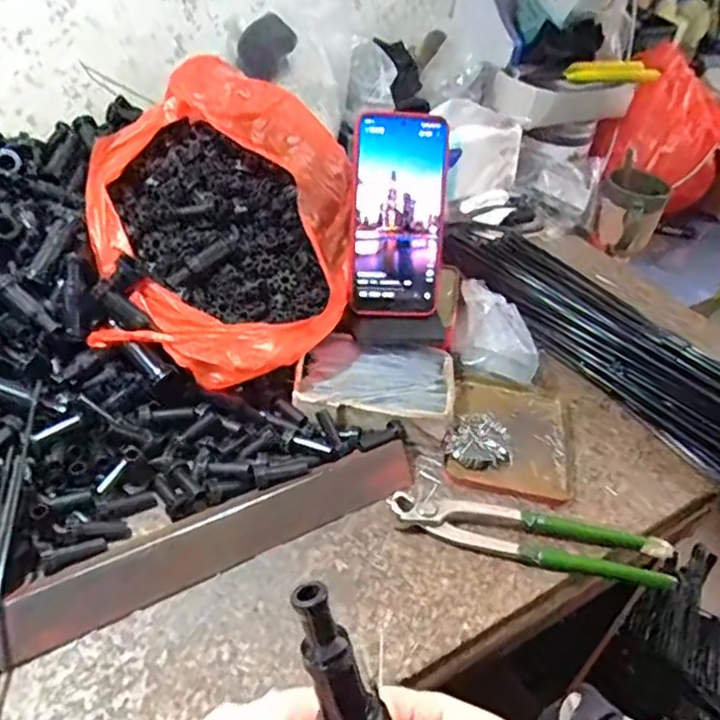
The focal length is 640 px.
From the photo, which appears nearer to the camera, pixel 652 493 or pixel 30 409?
pixel 30 409

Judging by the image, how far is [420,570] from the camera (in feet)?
1.447

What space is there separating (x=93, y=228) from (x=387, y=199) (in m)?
0.237

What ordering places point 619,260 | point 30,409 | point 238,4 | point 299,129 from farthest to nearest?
point 619,260 > point 238,4 > point 299,129 > point 30,409

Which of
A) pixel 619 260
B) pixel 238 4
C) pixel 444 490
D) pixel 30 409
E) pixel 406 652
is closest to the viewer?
pixel 406 652

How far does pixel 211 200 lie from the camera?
1.808ft

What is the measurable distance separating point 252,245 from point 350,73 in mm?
328

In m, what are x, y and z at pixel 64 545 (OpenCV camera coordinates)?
(-0.188, 0.118, 0.410)

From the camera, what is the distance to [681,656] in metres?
1.053

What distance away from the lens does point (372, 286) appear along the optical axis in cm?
54.7

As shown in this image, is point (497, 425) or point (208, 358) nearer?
point (208, 358)

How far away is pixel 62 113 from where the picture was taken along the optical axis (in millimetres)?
717

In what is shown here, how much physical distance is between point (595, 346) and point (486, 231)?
0.250 metres

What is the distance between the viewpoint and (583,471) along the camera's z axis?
20.70 inches

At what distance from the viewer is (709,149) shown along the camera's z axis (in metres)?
0.871

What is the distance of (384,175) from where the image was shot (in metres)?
0.530

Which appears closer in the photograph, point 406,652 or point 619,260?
point 406,652

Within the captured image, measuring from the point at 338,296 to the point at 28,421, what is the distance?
23.9 cm

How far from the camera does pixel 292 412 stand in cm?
50.4

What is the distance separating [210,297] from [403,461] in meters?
0.207

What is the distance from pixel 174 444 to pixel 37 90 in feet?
1.504

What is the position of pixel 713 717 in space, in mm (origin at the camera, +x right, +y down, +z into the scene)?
(493, 498, 898)

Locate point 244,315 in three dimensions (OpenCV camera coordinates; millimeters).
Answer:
(-94, -36, 525)
